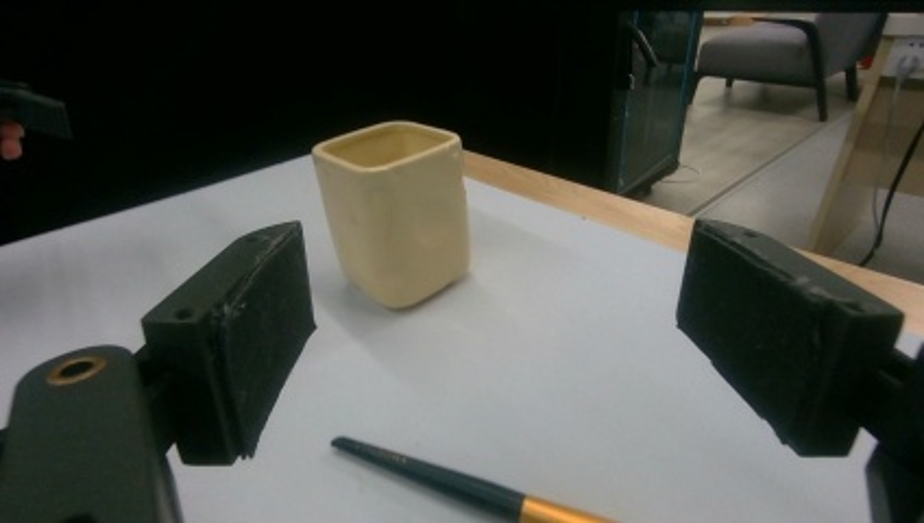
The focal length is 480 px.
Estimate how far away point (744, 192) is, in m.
1.972
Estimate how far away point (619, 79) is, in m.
1.491
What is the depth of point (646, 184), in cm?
195.4
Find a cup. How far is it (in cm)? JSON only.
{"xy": [388, 166], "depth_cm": 28.2}
